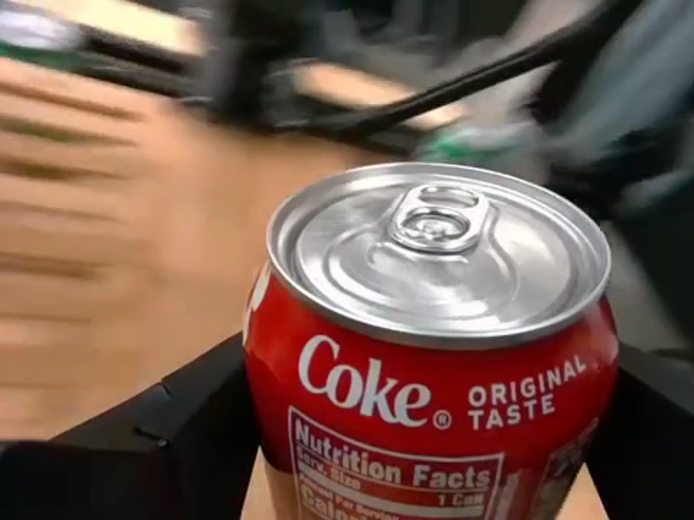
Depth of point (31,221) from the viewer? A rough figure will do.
Maybe 211 mm.

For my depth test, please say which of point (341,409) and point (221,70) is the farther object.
Point (221,70), it's more distant.

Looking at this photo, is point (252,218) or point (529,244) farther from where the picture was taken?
My answer is point (252,218).

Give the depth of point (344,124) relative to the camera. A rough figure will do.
Roughly 609 mm.

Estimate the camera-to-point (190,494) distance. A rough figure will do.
Approximately 68 mm.

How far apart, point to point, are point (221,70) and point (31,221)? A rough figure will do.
~368 mm

